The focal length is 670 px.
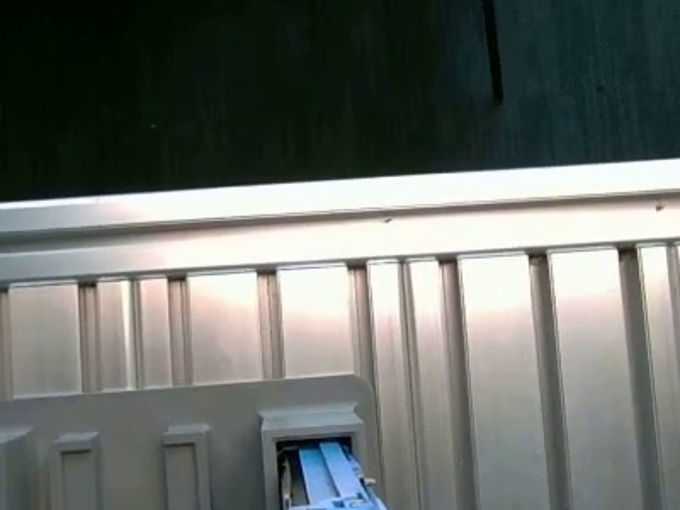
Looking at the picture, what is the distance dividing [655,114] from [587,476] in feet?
3.34

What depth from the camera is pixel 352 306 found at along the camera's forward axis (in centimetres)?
29.7

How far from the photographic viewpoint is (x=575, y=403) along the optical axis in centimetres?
30.1

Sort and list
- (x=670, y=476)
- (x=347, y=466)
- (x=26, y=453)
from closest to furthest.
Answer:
(x=347, y=466), (x=26, y=453), (x=670, y=476)

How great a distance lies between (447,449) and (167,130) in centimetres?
91.7

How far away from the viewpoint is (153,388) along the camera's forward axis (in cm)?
28.2

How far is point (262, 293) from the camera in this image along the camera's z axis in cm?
29.4

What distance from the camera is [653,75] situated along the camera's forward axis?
117.8 cm

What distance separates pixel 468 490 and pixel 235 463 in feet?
0.33

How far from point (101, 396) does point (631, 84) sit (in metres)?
1.12

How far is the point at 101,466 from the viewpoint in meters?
0.27

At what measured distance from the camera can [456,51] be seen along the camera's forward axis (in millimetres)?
1154

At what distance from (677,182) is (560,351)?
0.301 feet

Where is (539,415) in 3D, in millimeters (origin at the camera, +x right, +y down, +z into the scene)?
(86, 70, 298)

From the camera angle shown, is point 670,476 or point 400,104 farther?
point 400,104

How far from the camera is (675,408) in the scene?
11.96 inches

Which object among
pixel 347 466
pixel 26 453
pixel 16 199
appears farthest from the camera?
pixel 16 199

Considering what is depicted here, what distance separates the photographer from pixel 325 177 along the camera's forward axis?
1108mm

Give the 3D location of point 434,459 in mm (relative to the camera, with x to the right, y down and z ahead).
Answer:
(40, 88, 292)

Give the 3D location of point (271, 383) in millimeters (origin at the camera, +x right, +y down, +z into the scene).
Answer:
(-29, 54, 282)

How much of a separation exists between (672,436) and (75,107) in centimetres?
103.4

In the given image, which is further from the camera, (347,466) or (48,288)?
(48,288)
